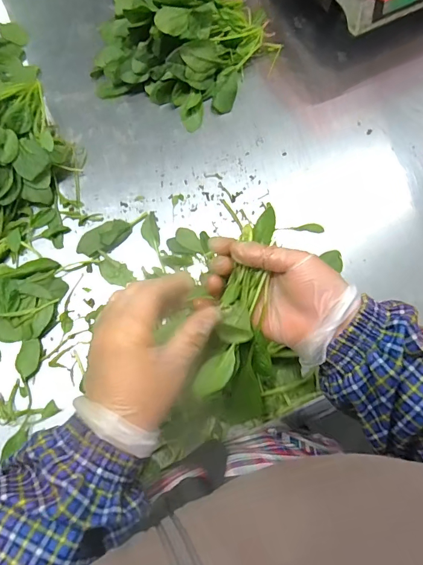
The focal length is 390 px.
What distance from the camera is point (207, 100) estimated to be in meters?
0.605

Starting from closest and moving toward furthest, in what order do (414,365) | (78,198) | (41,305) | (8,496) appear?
(8,496) → (414,365) → (41,305) → (78,198)

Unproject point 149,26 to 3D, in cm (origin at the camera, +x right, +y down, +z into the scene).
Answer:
(-9.1, -37.2, 54.9)

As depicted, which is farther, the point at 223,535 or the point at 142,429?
the point at 142,429

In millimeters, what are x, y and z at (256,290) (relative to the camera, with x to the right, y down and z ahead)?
(38, 6, 333)

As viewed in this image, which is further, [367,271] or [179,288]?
[367,271]

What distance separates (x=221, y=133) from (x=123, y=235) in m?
0.224

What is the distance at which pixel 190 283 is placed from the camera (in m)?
0.321

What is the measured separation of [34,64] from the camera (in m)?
0.612

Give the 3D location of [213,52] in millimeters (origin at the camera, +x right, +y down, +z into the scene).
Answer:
(3, -349, 579)

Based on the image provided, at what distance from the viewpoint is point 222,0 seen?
0.622m

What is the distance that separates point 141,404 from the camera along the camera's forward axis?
0.877 ft

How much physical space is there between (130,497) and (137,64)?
566 millimetres

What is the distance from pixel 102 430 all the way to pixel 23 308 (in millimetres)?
289

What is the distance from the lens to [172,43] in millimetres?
555

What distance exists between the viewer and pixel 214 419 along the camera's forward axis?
46.4 cm

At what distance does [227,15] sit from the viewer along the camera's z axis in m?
0.594

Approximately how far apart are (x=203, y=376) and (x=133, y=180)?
0.353 metres

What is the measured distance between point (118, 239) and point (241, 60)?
352mm

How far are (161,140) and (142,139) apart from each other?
0.030 metres

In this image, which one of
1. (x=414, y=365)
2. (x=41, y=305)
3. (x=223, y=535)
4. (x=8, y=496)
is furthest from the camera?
(x=41, y=305)

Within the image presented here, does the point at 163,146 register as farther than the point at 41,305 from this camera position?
Yes

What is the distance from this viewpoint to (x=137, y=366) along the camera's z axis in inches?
10.77
